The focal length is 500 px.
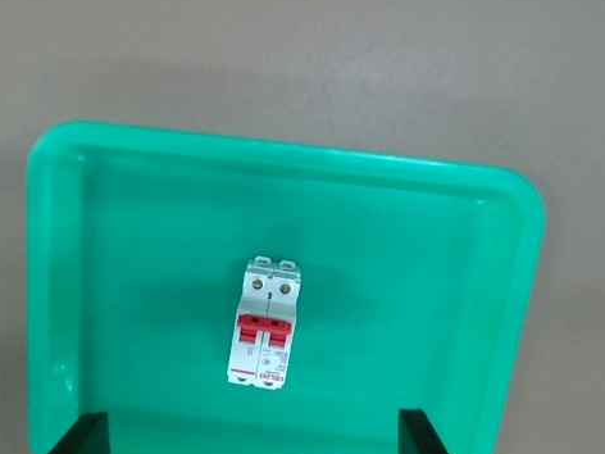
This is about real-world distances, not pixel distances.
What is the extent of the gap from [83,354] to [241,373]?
0.14 m

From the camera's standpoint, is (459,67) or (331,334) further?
(331,334)

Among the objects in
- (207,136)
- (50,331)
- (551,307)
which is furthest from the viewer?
(551,307)

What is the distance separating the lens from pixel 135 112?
330 millimetres

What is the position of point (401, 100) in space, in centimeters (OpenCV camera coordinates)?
(6.5, -8.3, 33.1)

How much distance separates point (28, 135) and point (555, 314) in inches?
15.41

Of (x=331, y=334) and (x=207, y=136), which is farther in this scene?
(x=331, y=334)

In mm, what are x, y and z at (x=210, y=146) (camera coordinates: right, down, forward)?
(-58, -51, 313)

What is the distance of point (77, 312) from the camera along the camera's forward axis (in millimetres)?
354

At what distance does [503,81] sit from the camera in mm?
329

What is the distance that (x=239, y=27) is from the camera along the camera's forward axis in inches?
12.60

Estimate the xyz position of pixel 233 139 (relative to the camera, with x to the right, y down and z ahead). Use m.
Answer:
(-0.043, -0.055, 0.311)

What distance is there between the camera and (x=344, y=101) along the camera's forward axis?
330 mm

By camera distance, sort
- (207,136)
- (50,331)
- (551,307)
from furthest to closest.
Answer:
(551,307) > (50,331) > (207,136)

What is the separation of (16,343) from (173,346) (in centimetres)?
11.9

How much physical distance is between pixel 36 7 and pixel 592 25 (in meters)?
0.36

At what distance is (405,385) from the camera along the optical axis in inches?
14.62

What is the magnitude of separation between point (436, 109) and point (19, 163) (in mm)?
285

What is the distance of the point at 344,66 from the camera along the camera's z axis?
326 millimetres

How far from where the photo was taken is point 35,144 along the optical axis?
12.14 inches

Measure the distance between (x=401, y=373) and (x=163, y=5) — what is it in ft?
1.00

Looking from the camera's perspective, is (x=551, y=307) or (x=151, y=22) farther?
(x=551, y=307)

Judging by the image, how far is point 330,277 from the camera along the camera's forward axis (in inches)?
13.96
